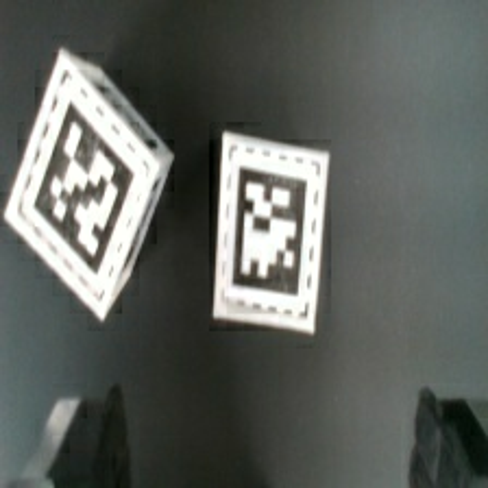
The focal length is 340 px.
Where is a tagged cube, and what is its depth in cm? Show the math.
Pixel: (271, 194)
Edges: (219, 228), (321, 237)
Size in pixels = sqrt((321 - 219)^2 + (237 - 228)^2) = 102 px
Actual size: about 3.0 cm
Depth = focal length * actual size / size in pixels = 340 * 3.0 / 102 = 10.0 cm
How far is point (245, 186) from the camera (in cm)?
9.8
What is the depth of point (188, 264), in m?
0.130
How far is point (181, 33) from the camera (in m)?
0.121
